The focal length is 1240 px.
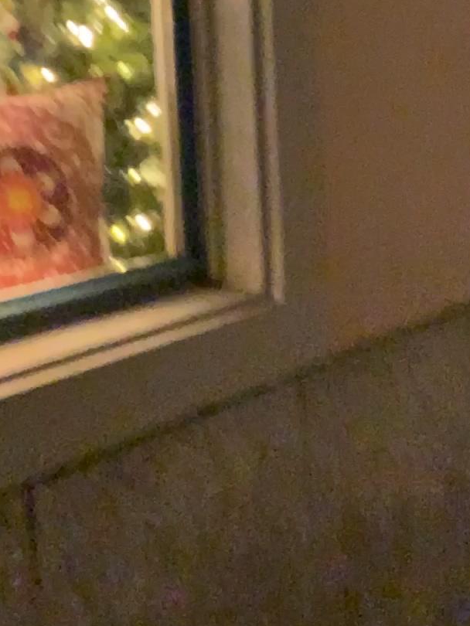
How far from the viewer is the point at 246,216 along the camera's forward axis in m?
2.19

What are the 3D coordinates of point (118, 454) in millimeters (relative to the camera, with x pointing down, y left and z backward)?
(208, 172, -1923)

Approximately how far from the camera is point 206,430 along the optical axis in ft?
6.79

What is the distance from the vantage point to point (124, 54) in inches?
88.0

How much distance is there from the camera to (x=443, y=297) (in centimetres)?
264

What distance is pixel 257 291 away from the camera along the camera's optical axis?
2191 mm

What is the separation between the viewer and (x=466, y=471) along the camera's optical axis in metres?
2.72

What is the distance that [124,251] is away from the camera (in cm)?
227

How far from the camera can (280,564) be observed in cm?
222

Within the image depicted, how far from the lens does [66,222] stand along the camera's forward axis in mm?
2107
